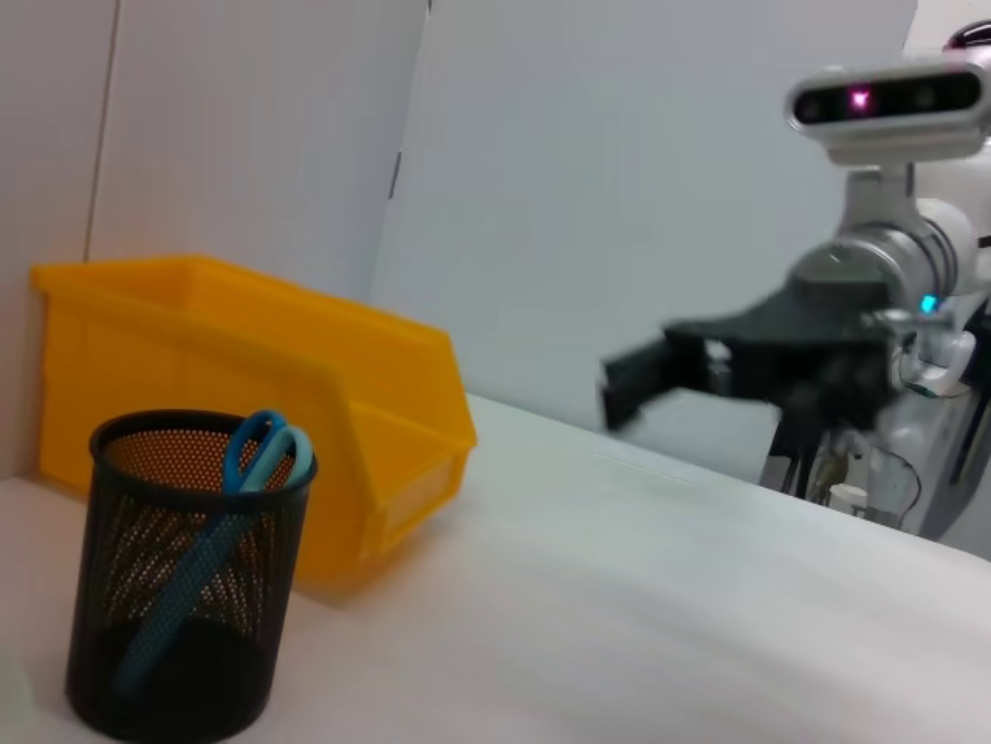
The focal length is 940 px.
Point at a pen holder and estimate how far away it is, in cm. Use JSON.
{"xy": [188, 561], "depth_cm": 34.2}
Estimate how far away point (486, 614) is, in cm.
50.1
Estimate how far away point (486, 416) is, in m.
0.840
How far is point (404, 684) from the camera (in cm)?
42.5
